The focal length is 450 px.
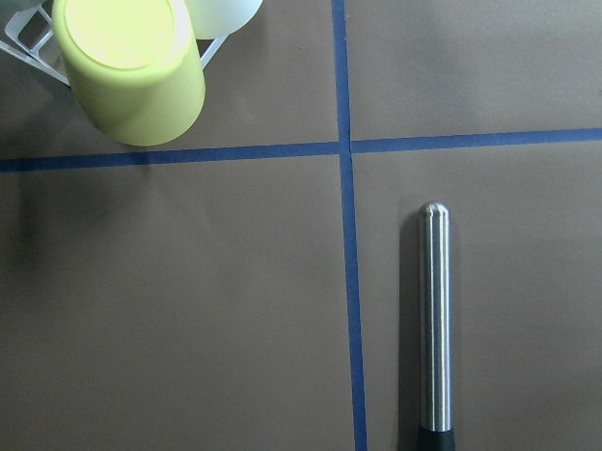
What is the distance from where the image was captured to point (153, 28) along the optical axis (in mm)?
193

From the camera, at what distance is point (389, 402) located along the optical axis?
0.355 m

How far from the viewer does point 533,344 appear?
35.6 centimetres

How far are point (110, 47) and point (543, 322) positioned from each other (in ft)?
1.163

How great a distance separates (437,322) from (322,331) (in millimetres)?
88

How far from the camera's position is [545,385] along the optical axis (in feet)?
1.173

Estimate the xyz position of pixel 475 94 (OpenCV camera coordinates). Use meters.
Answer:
(0.136, -0.102, 0.350)

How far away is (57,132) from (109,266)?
11.0cm

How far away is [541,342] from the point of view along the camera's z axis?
35.6 centimetres

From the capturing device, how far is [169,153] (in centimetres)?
34.6

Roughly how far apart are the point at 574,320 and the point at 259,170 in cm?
27.7

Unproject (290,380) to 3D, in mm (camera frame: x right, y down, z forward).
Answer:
(-8, 122, 353)

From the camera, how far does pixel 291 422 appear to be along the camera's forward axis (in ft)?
1.162

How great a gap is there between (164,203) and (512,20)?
0.305 meters

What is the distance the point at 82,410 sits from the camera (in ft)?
1.150

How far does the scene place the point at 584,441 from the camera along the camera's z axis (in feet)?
1.179

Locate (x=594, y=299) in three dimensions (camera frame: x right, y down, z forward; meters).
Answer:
(0.235, 0.059, 0.356)

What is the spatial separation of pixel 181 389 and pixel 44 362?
0.109m
